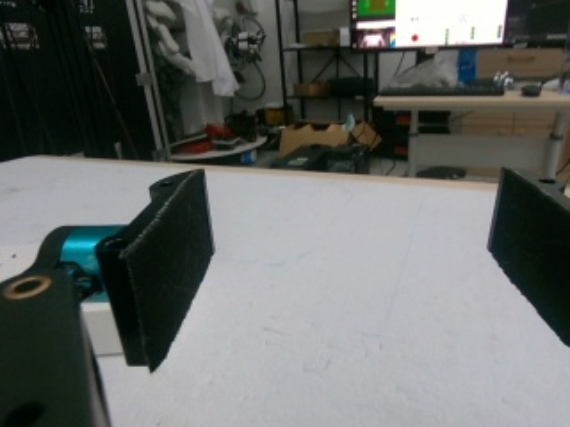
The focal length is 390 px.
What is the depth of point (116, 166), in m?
0.565
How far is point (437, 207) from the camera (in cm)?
36.8
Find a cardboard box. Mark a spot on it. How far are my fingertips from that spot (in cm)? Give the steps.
Where the fingertips would meet: at (350, 235), depth ≈ 11.2 cm
Cardboard box: at (305, 132), depth ≈ 259.0 cm
Forward = object depth − fingertip depth = 259.0 − 11.2 = 247.8 cm
Right of the fingertips ≈ -10.7 cm
Down from the fingertips ≈ -54.3 cm
Total distance = √(forward² + right² + down²) = √(247.8² + (-10.7)² + (-54.3)²) = 253.9 cm
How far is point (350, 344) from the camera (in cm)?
20.5
